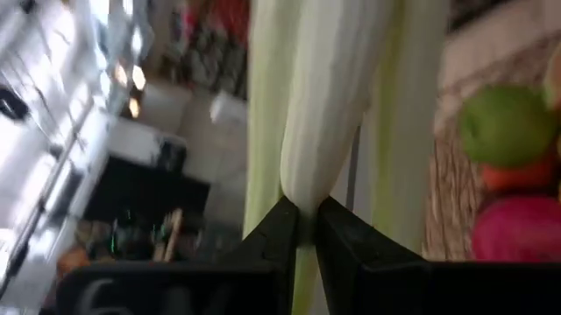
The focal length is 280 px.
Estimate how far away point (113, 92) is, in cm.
453.8
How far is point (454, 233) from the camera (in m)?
0.382
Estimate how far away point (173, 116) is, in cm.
486.9
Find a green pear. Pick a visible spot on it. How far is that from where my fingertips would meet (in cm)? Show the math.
Where the fingertips would meet: at (308, 209), depth ~ 11.0 cm
Green pear: at (507, 123), depth ~ 24.0 cm
Ahead = object depth - fingertip depth = 24.0 - 11.0 = 13.0 cm
Right of the fingertips ~ 18.2 cm
Down from the fingertips ~ -5.0 cm
Total distance = sqrt(ahead**2 + right**2 + down**2) = sqrt(13.0**2 + 18.2**2 + (-5.0)**2) = 22.9 cm
